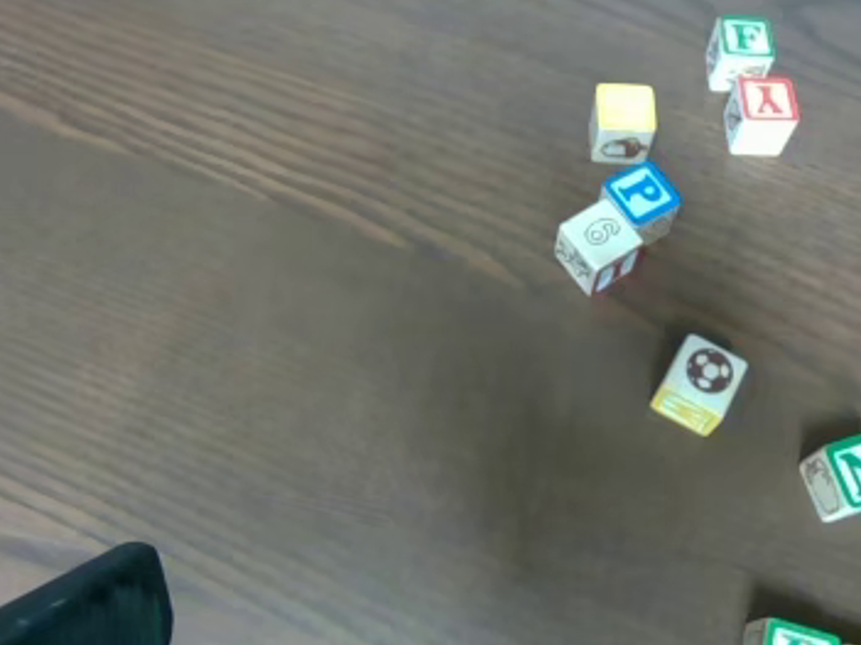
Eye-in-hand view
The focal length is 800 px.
If the gripper's lateral error is its position minus the pale wooden cube at column 702, row 381's, with leftward positive in the camera view, is that error negative or positive? -> positive
If you crop this photo a little at a time from the bottom edge, which of the pale wooden cube at column 702, row 381 or the pale block at column 739, row 50 gets cut off first? -> the pale wooden cube
